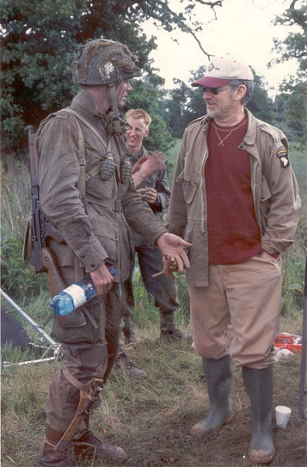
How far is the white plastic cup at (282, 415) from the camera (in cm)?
376.6
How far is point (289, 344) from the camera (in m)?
5.309
